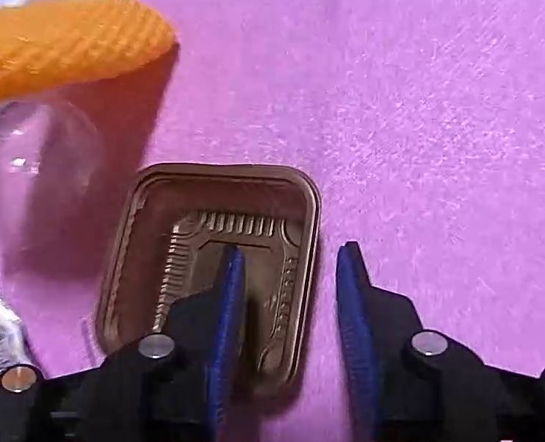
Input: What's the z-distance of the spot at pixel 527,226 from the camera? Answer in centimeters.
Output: roughly 13.4 centimeters
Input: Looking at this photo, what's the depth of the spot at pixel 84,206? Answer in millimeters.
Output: roughly 187 millimeters
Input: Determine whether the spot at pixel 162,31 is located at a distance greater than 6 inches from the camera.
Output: yes
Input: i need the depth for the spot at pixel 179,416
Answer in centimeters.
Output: roughly 7.1 centimeters
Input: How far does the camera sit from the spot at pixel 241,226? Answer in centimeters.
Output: roughly 14.7 centimeters
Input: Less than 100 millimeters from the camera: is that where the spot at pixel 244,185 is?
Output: no
